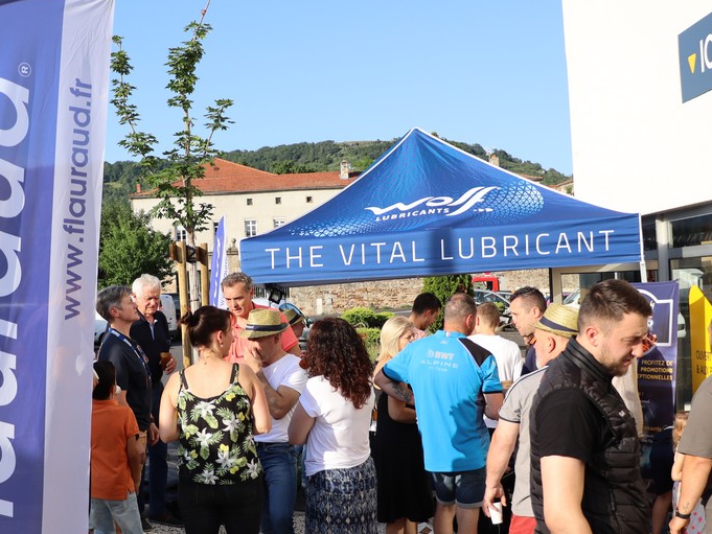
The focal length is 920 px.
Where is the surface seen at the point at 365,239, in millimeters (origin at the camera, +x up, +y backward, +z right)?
(201, -6981, 62)

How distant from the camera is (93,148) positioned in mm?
3298

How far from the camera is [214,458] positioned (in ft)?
13.6

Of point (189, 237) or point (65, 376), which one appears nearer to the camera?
point (65, 376)

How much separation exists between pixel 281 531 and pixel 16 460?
2.22 metres

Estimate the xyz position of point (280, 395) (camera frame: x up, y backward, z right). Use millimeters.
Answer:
(-660, -4702, -387)

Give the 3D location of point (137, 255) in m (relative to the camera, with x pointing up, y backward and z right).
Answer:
(0.77, -57.98, -13.95)

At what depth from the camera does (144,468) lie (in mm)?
7593

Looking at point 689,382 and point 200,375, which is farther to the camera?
point 689,382

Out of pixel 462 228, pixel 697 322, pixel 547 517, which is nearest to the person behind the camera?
pixel 547 517

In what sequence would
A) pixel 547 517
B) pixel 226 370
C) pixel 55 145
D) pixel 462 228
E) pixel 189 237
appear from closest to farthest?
pixel 547 517
pixel 55 145
pixel 226 370
pixel 462 228
pixel 189 237

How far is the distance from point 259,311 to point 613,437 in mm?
2358

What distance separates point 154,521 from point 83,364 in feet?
13.6

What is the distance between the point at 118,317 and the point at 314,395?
1.80m

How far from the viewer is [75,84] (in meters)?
3.29

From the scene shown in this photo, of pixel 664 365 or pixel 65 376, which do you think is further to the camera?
pixel 664 365

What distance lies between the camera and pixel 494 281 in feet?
101

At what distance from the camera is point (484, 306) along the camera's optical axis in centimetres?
615

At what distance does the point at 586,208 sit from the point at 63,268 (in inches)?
193

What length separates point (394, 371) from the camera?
5745mm

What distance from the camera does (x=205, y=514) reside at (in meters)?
4.19

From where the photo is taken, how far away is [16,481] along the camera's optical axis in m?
3.07

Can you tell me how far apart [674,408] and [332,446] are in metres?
3.42
